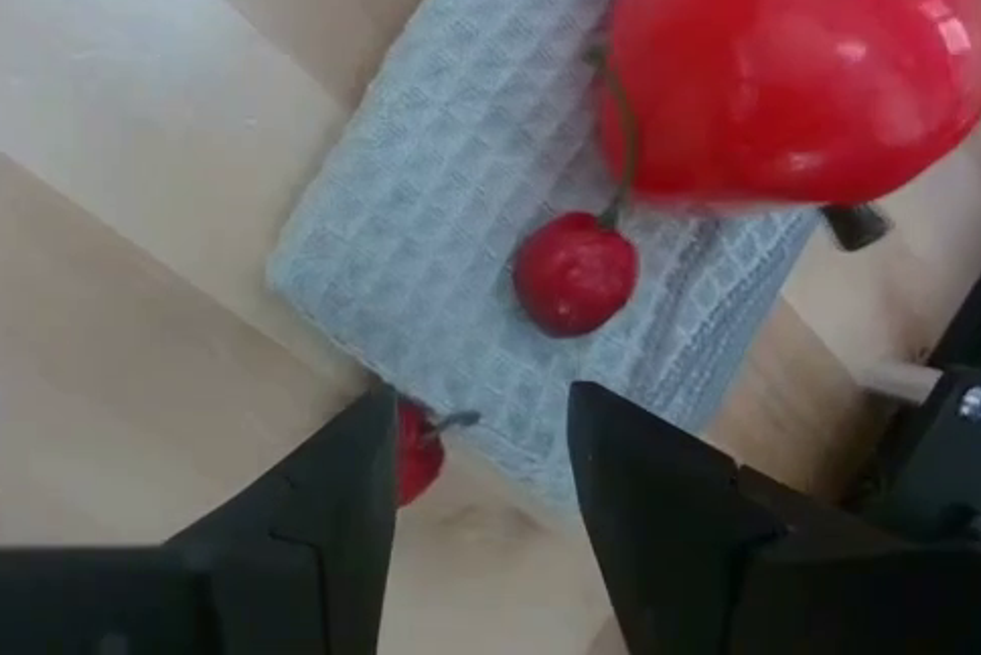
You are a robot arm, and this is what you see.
Prompt: For a person facing the camera, which one is on their left, the cherry near [574, 274] or the red apple?
Response: The red apple

Prompt: If the photo were flipped upside down, which of the red apple or the cherry near [574, 274] would end up nearer the bottom edge?
Response: The red apple

Prompt: Shifting my gaze from the cherry near [574, 274] to the red apple in this shot, do my eyes move right or left?
Response: Right

Prompt: In pixel coordinates where y counts downward from the top row, which of the cherry near [574, 274] or the red apple has the larger y value?
Response: The cherry

